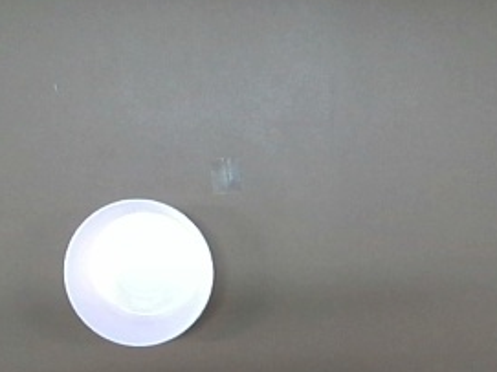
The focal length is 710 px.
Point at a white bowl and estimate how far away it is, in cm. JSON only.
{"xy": [140, 270], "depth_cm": 60.6}
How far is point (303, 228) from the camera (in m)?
0.61
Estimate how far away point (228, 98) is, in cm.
59.5
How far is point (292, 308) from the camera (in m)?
0.61
